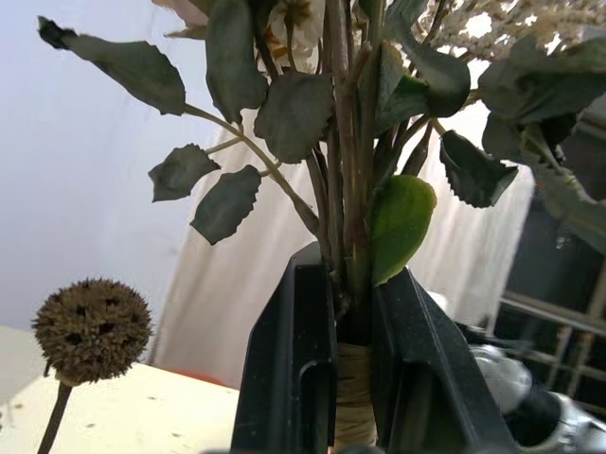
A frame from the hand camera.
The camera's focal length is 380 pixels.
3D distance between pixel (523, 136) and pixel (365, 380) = 6.0cm
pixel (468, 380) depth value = 6.0cm
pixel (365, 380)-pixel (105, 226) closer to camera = pixel (365, 380)
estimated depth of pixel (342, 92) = 7.4cm
